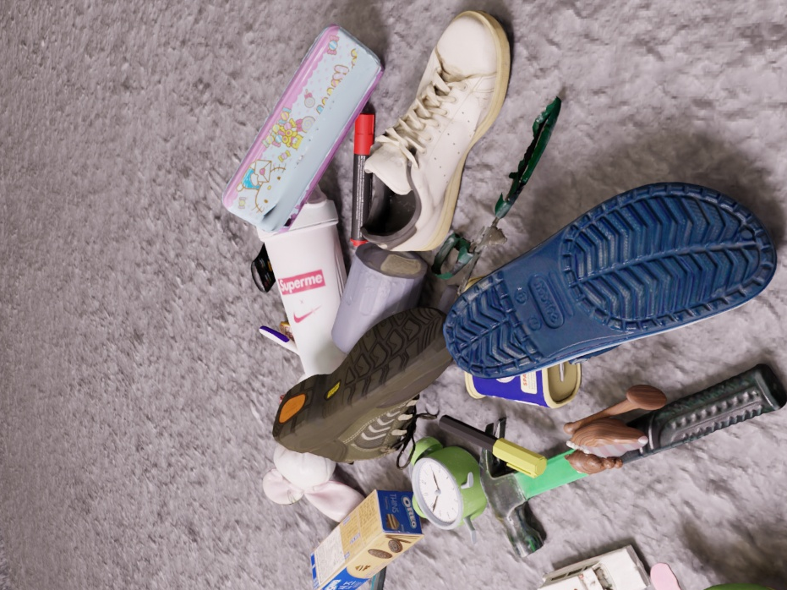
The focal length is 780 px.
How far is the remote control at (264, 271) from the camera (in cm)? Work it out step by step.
Edges: (263, 243), (267, 292)
Physical size parallel to the image plane: about 6.0 cm
Size in the image = sqrt((267 - 263)^2 + (292 - 243)^2) = 49 px
Depth = focal length * physical size / size in the image = 780 * 6.0 / 49 = 95.5 cm
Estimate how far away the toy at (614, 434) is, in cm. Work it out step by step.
Edges: (566, 459), (666, 402)
Physical size parallel to the image plane: about 9.4 cm
Size in the image = sqrt((666 - 566)^2 + (459 - 402)^2) = 115 px
Depth = focal length * physical size / size in the image = 780 * 9.4 / 115 = 63.8 cm
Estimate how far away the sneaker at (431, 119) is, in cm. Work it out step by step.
Edges: (484, 13), (385, 249)
Physical size parallel to the image plane: about 23.9 cm
Size in the image = sqrt((484 - 385)^2 + (249 - 13)^2) = 256 px
Depth = focal length * physical size / size in the image = 780 * 23.9 / 256 = 72.8 cm
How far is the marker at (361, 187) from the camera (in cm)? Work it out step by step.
Edges: (365, 111), (359, 245)
Physical size parallel to the image plane: about 14.9 cm
Size in the image = sqrt((365 - 359)^2 + (245 - 111)^2) = 134 px
Depth = focal length * physical size / size in the image = 780 * 14.9 / 134 = 86.7 cm
